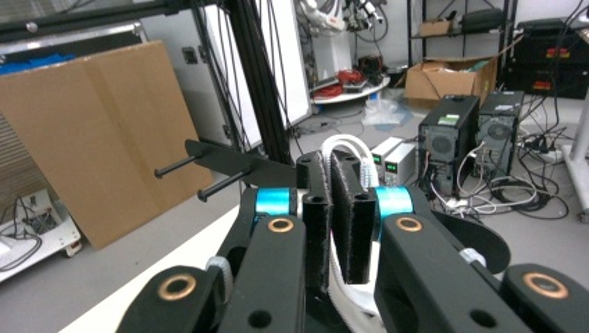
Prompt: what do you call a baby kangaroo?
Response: a joey

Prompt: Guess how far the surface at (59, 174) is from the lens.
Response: about 4.6 ft

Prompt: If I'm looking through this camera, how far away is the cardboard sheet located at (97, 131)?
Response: about 4.8 ft

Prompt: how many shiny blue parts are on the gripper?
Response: two

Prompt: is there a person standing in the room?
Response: no, nobody's in view

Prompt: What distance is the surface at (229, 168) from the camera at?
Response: about 0.8 ft

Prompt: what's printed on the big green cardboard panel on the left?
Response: the big cardboard panel on the left is brown, not green, and there's no clear printing on it.

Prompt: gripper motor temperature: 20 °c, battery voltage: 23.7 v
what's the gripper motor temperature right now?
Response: the gripper motor is at 20 °c.

